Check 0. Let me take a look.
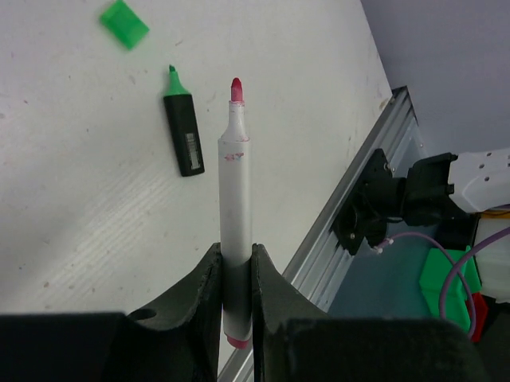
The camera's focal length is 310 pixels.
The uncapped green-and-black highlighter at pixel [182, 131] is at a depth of 277 mm.
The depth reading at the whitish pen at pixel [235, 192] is 110 mm.
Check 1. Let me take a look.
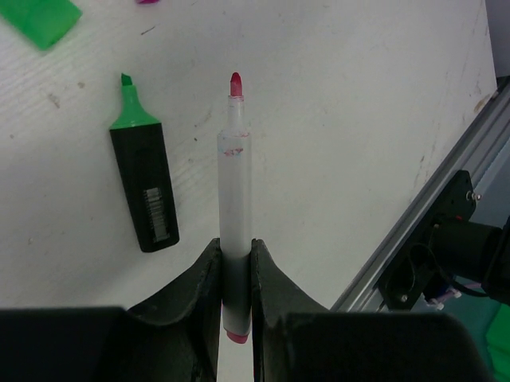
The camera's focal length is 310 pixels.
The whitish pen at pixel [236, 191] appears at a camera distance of 109 mm.
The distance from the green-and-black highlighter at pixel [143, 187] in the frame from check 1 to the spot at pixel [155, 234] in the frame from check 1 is 29 mm.
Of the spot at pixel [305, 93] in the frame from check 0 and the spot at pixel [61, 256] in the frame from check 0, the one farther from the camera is the spot at pixel [305, 93] in the frame from check 0.
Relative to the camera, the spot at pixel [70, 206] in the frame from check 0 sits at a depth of 226 mm.
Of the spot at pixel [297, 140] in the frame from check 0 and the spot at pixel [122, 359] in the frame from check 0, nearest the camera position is the spot at pixel [122, 359] in the frame from check 0.
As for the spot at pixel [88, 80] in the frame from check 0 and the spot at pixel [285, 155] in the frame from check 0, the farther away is the spot at pixel [285, 155] in the frame from check 0.
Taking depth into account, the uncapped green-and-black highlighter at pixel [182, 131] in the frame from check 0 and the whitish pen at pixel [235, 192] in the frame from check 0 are 187 mm apart.
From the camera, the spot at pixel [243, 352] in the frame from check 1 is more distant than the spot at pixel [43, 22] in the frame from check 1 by 108 mm.
